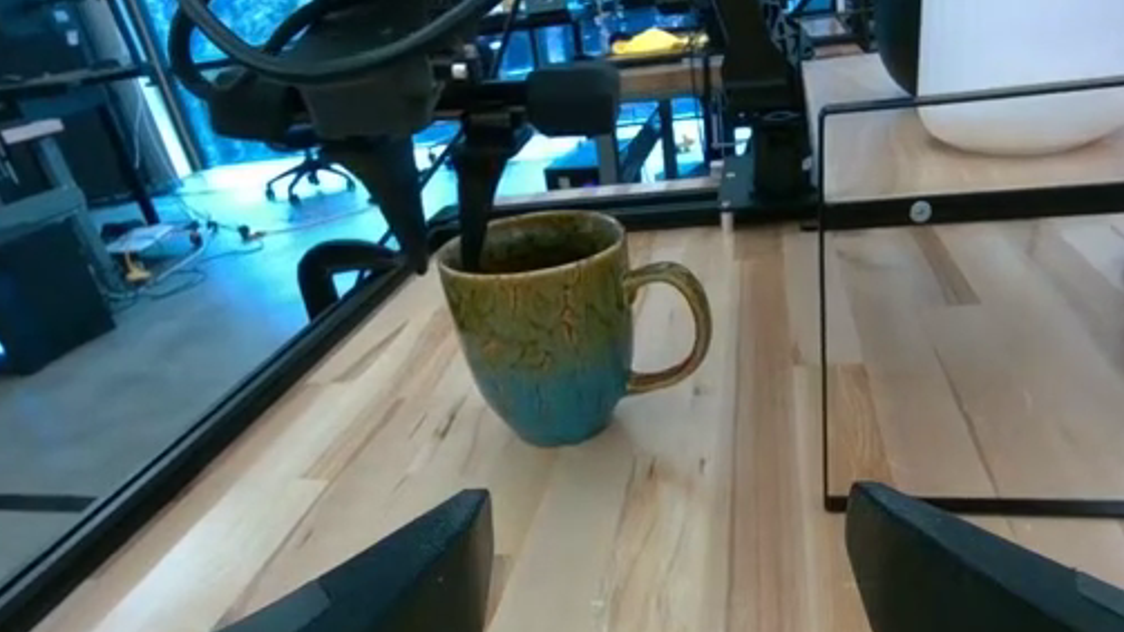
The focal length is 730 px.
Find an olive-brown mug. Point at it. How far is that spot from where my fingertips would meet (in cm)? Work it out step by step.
Where the fingertips would meet: at (666, 517), depth ≈ 11.0 cm
Olive-brown mug: at (550, 324), depth ≈ 36.8 cm
Forward = object depth - fingertip depth = 36.8 - 11.0 = 25.8 cm
Right of the fingertips ≈ -3.5 cm
Down from the fingertips ≈ -5.3 cm
Distance = √(forward² + right² + down²) = √(25.8² + (-3.5)² + (-5.3)²) = 26.6 cm
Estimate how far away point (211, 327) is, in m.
3.11
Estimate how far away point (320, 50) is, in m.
0.29
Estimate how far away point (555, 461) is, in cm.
41.4
